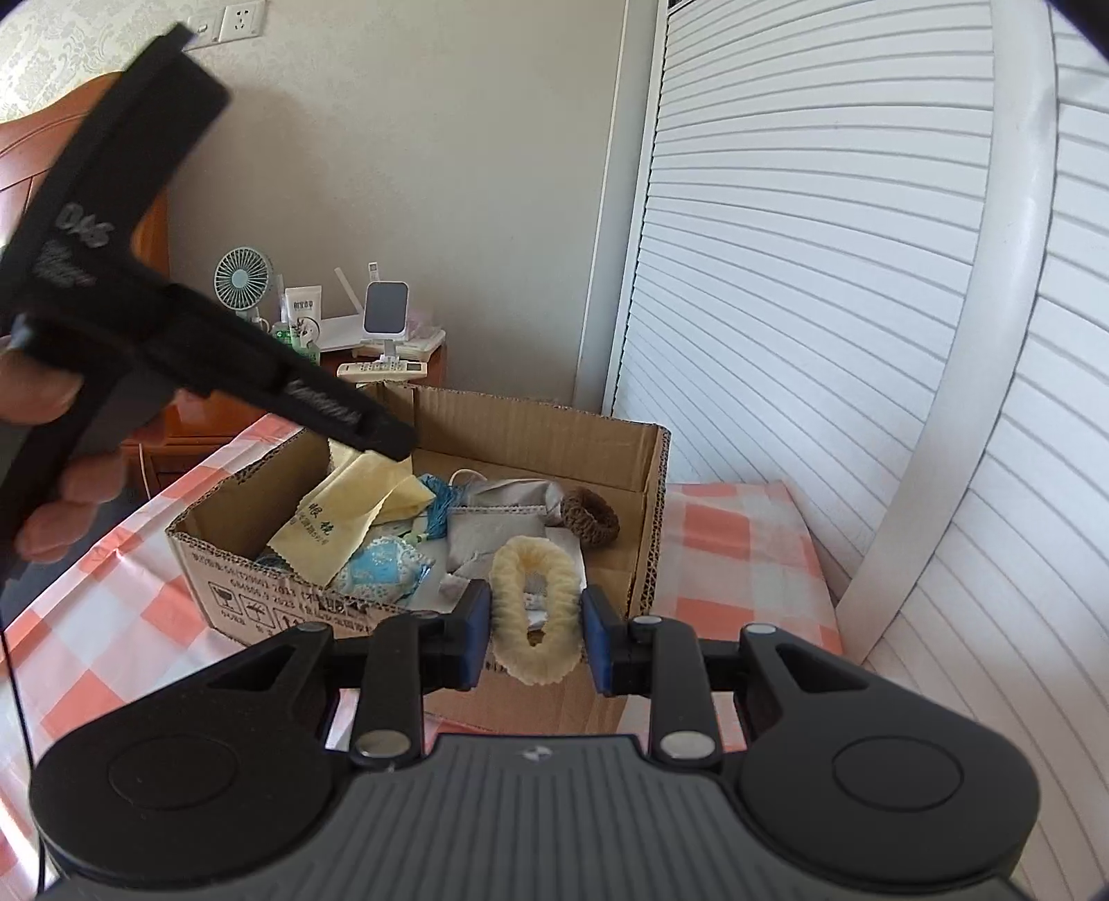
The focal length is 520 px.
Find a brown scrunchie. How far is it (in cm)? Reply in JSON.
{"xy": [593, 517], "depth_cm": 35.3}
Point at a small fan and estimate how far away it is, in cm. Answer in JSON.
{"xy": [239, 280], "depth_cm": 67.2}
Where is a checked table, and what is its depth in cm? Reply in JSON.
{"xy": [734, 541], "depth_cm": 39.4}
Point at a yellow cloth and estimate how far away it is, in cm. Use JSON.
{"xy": [346, 509], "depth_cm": 31.7}
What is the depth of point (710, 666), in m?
0.087
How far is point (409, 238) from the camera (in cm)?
86.7
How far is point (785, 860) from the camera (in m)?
0.036
